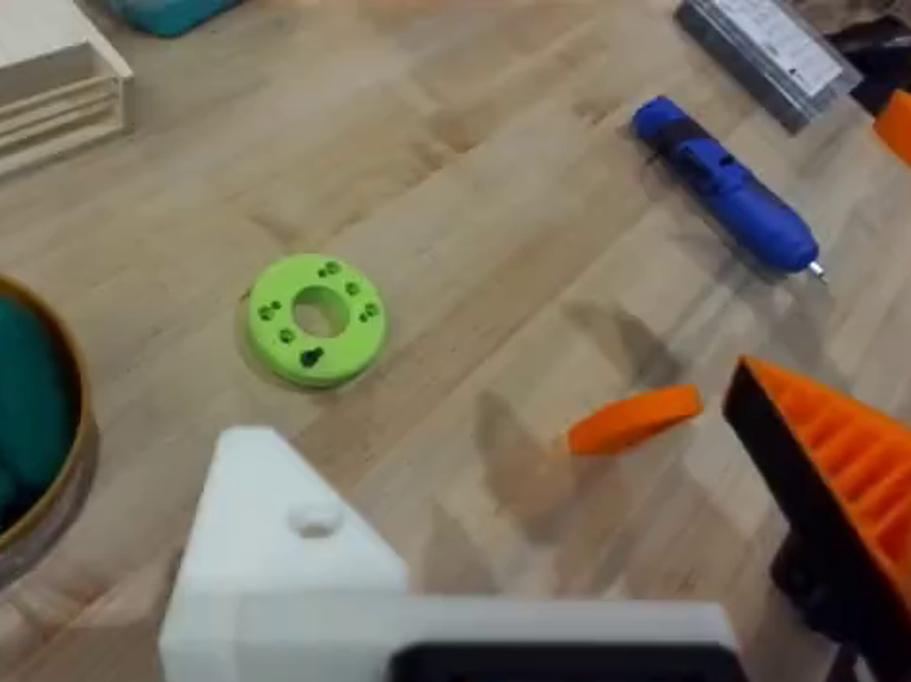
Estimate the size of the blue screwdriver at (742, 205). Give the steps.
Actual size ≈ 23.7 cm
Endpoints: (638, 110), (824, 280)
Size in pixels = √((824 − 638)² + (280 − 110)²) = 252 px
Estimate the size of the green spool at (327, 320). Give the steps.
Actual size ≈ 8.6 cm
Endpoints: (248, 320), (385, 320)
Size in pixels = 385 − 248 = 137 px
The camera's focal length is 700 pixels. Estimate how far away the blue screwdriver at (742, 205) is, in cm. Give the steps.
Depth = focal length × actual size / size in pixels = 700 × 23.7 / 252 = 65.8 cm
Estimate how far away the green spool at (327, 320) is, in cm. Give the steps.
Depth = focal length × actual size / size in pixels = 700 × 8.6 / 137 = 43.9 cm
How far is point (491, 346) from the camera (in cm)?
49.7
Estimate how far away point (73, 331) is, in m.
0.405
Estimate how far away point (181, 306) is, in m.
0.434
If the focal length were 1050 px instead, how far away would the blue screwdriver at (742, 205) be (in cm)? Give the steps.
Depth = focal length × actual size / size in pixels = 1050 × 23.7 / 252 = 98.8 cm
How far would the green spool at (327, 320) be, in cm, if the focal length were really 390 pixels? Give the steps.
Depth = focal length × actual size / size in pixels = 390 × 8.6 / 137 = 24.5 cm
